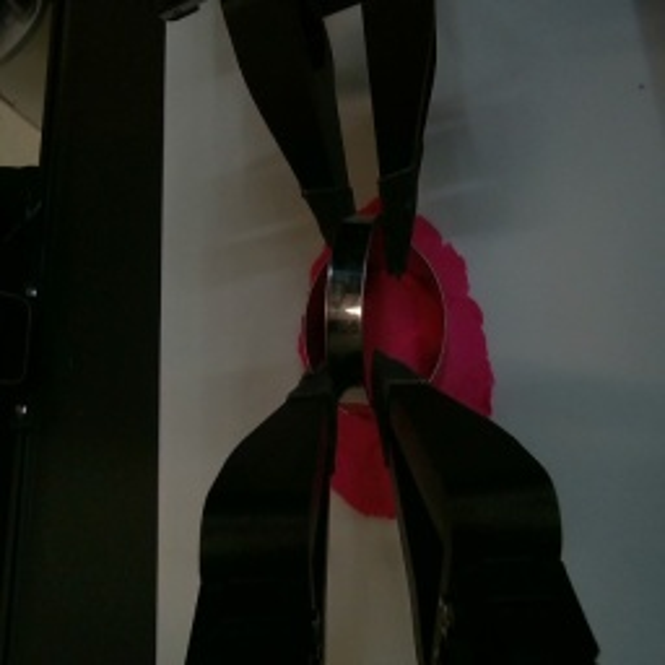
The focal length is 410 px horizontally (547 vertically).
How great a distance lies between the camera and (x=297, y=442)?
0.089 m

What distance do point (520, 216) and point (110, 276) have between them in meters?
0.237

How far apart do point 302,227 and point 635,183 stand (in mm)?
156

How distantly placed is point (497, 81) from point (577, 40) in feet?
0.125

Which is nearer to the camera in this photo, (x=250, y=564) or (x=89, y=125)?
(x=250, y=564)

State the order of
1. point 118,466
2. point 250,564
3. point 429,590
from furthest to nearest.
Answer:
point 118,466 > point 429,590 > point 250,564

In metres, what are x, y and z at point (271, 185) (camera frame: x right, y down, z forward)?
(-0.034, -0.062, 0.230)

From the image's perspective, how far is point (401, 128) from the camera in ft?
0.449

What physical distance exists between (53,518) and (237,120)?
0.689ft

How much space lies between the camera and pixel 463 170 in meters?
0.200

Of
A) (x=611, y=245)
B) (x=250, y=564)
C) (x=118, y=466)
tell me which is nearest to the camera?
(x=250, y=564)

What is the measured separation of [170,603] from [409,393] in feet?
0.574

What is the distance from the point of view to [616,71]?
0.186m

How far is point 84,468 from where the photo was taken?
239mm

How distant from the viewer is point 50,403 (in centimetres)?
25.3

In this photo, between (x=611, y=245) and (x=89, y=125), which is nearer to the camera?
(x=611, y=245)

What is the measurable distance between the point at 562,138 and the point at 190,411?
215 mm

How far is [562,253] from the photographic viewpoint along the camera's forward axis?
0.182m

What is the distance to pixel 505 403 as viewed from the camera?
0.590 feet

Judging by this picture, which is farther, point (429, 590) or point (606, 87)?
point (606, 87)

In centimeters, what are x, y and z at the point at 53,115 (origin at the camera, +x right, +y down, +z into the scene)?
(-20.0, -11.7, 28.9)

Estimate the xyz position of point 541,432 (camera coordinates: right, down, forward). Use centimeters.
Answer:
(9.0, 3.2, 17.4)

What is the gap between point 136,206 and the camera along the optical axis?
10.09 inches
